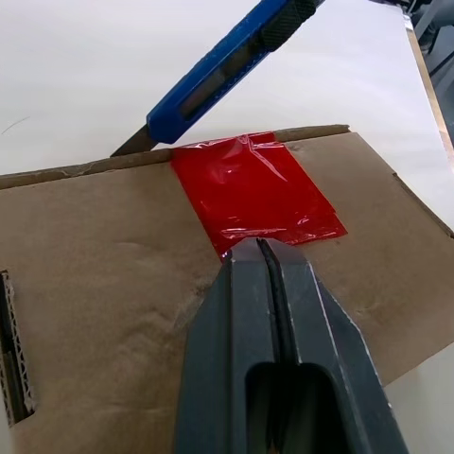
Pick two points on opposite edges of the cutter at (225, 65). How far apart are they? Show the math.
True span ≈ 1.4 cm
Edge pixels: (210, 50), (240, 81)
Span in pixels = sqrt((240 - 210)^2 + (81 - 50)^2) = 43 px
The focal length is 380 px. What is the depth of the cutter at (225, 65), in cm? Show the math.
Distance from the camera = focal length * true span / span in pixels = 380 * 1.4 / 43 = 12.4 cm
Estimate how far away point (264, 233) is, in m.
0.122
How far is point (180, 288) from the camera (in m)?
0.102
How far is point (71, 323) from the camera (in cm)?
9.0
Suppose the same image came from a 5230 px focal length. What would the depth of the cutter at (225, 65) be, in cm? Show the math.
Distance from the camera = focal length * true span / span in pixels = 5230 * 1.4 / 43 = 170.3 cm
